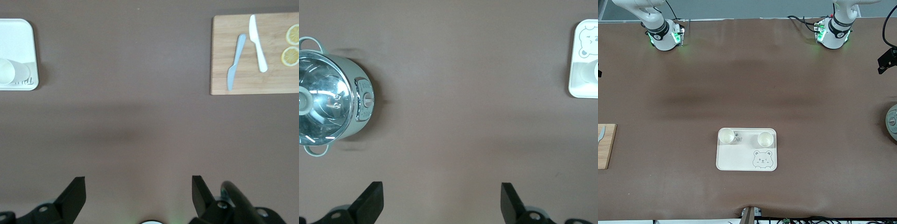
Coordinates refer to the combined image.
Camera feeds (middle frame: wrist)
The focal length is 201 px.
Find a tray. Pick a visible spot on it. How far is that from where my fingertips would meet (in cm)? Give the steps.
Where the fingertips would meet: pixel (441, 193), depth ≈ 16.4 cm
Tray: pixel (592, 89), depth ≈ 59.0 cm
Ahead = object depth - fingertip depth = 59.0 - 16.4 = 42.6 cm
Right of the fingertips ≈ 42.1 cm
Down from the fingertips ≈ -14.7 cm
Total distance = √(ahead² + right² + down²) = √(42.6² + 42.1² + (-14.7)²) = 61.7 cm
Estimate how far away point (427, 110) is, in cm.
62.9
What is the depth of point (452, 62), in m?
0.604
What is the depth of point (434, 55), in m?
0.603
